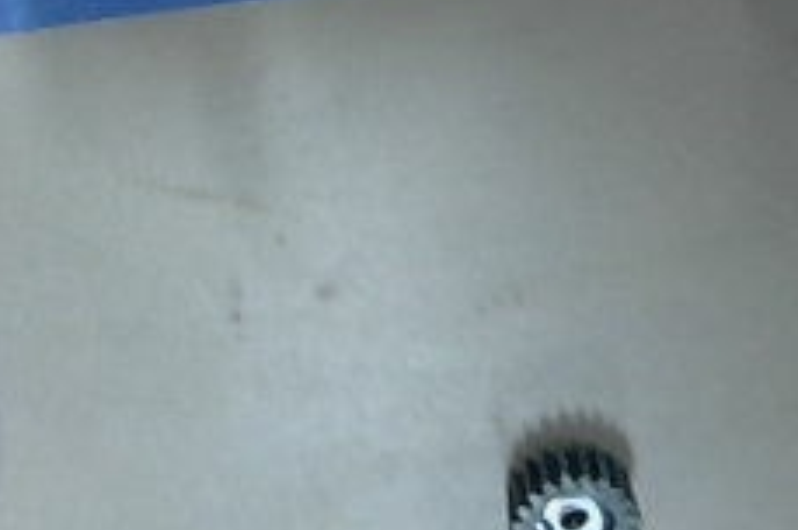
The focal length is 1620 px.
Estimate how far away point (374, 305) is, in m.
0.261
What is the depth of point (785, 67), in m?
0.250
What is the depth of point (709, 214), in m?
0.259
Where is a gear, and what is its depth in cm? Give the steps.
Location: (580, 521)
Opposite edges: (510, 510), (639, 510)
Size in pixels = 639 - 510 = 129 px
True size ~ 2.1 cm
Distance = focal length * true size / size in pixels = 1620 * 2.1 / 129 = 26.4 cm
